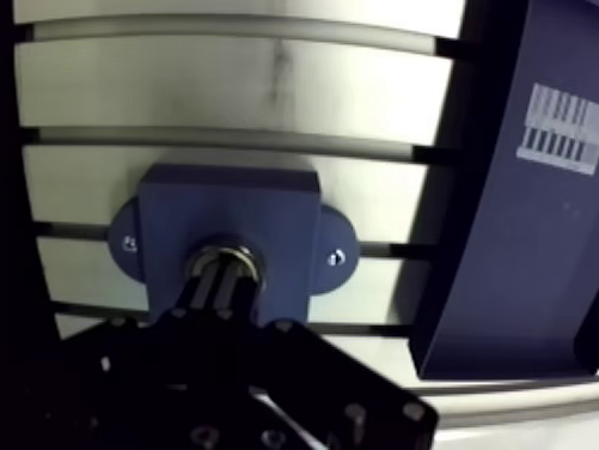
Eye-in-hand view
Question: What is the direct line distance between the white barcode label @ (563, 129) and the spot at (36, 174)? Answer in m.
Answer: They're about 0.255 metres apart.

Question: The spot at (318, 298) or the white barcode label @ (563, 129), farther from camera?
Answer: Farther: the spot at (318, 298)

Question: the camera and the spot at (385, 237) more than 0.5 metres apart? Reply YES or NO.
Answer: NO

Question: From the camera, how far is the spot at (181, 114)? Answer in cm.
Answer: Its depth is about 18.9 centimetres.

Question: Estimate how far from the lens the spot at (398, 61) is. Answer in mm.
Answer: Roughly 181 millimetres from the viewpoint.

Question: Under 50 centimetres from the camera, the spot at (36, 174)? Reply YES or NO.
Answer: YES

